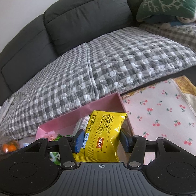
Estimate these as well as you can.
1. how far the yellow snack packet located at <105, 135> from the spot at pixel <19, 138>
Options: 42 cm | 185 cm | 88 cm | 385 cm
42 cm
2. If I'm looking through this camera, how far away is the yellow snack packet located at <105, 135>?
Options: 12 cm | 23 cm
12 cm
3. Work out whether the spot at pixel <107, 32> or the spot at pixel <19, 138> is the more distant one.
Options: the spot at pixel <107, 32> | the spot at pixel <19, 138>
the spot at pixel <107, 32>
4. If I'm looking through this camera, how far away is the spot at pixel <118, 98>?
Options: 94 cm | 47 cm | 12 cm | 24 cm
24 cm
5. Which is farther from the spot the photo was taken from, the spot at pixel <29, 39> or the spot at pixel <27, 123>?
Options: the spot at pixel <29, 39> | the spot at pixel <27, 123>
the spot at pixel <29, 39>
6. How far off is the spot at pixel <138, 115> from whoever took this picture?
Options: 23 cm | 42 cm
23 cm
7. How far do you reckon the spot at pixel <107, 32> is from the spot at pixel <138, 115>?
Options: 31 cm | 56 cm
56 cm
